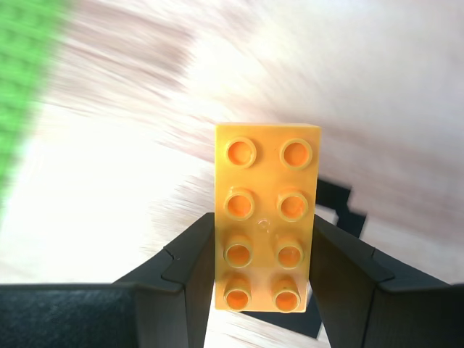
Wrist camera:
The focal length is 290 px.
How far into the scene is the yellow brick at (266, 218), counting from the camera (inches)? About 3.7 in.
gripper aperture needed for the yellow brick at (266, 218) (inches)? About 1.3 in.
